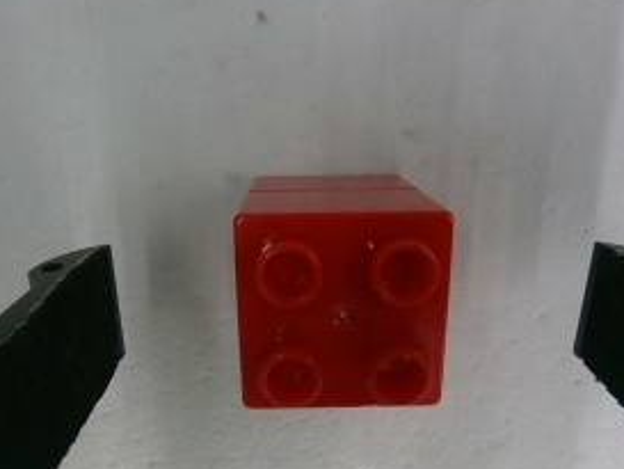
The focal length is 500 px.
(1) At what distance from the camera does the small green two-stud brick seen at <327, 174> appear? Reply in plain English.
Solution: I don't see a small green two-stud brick.
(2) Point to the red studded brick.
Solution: <341, 307>
